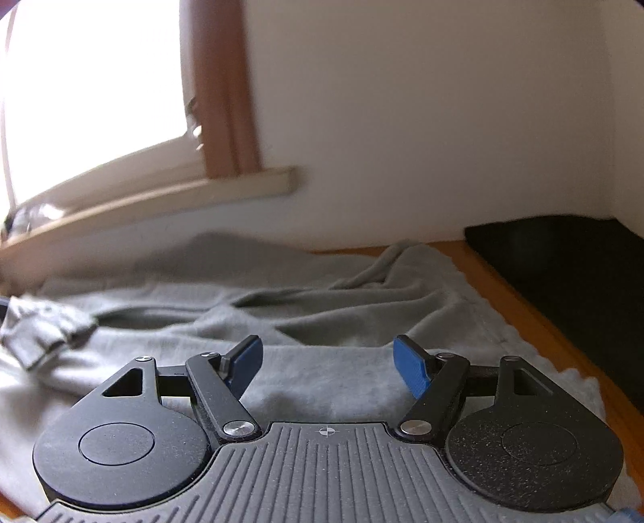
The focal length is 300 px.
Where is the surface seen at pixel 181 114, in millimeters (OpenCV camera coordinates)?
(-264, -278, 446)

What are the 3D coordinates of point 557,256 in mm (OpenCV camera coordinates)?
(269, -15, 283)

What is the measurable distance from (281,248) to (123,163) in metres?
0.367

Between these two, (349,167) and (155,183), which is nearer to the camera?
(349,167)

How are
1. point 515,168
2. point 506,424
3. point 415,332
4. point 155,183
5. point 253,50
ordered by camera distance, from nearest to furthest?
point 506,424
point 415,332
point 253,50
point 515,168
point 155,183

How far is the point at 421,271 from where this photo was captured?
0.969 feet

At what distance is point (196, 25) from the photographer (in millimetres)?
269

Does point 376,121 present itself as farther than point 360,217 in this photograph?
No

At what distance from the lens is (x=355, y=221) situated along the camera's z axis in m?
0.396

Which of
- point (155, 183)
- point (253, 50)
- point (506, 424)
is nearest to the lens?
point (506, 424)

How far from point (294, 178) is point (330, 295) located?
172mm

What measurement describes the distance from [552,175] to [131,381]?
0.539 metres

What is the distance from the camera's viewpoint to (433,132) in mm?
347

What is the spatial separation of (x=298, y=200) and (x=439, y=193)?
18.8cm

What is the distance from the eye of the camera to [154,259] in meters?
0.400

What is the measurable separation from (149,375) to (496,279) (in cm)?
31.7

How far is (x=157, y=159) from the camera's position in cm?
44.7

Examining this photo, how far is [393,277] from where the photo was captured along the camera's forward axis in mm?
283

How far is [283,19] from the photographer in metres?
0.279

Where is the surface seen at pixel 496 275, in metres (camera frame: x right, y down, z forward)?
(0.184, 0.007, 0.298)

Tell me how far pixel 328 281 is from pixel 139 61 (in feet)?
1.790

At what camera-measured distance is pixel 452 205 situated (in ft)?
1.277

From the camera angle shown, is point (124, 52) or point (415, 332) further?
point (124, 52)
